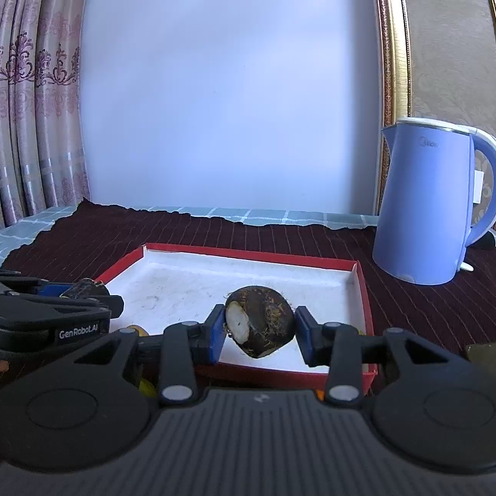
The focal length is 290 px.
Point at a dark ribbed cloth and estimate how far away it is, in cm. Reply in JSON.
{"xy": [475, 307], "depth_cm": 29.6}
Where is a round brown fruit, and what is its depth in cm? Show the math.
Pixel: (258, 316)
Edges: (231, 334), (287, 302)
Apparent span = sqrt((287 - 231)^2 + (334 - 302)^2) = 64 px
True span ≈ 2.9 cm
Distance from the camera = focal length * true span / apparent span = 290 * 2.9 / 64 = 13.1 cm
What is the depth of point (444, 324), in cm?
27.7
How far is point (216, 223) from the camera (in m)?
0.59
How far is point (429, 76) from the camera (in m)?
0.54
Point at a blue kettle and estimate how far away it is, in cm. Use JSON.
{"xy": [426, 229], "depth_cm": 34.7}
